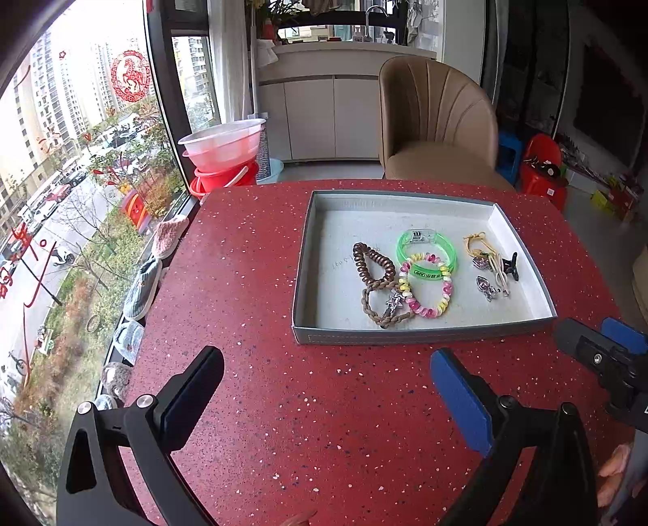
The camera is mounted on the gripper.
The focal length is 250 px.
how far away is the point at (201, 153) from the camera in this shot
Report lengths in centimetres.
79.6 cm

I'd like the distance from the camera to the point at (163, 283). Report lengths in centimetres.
27.9 cm

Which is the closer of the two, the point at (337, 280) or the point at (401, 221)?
the point at (337, 280)

